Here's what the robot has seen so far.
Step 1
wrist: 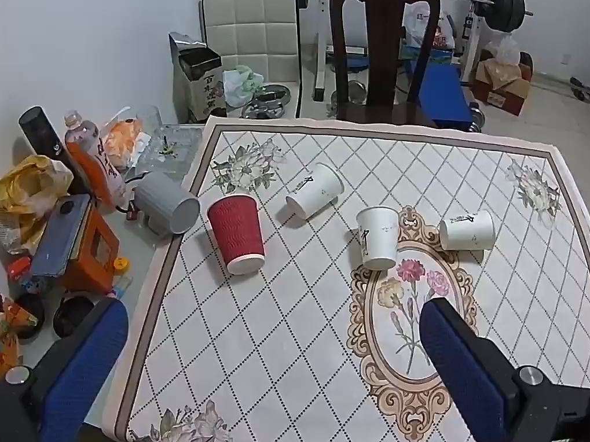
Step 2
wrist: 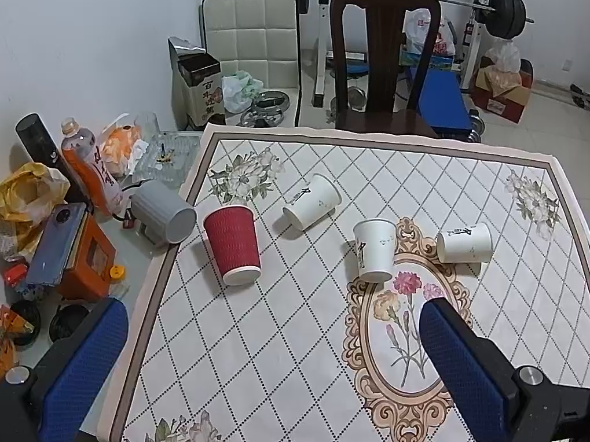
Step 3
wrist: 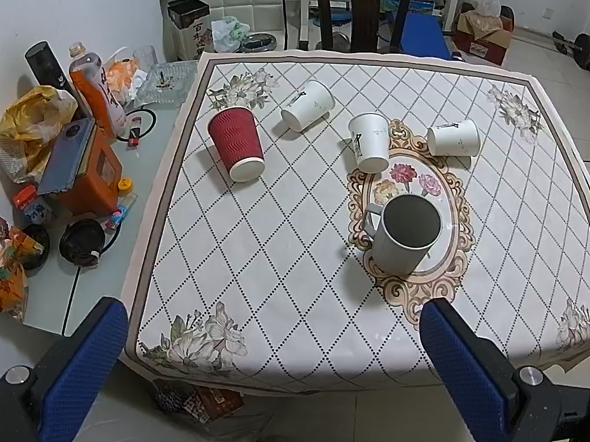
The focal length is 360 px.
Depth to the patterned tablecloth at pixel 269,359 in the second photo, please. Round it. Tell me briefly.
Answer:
Close to 50 centimeters.
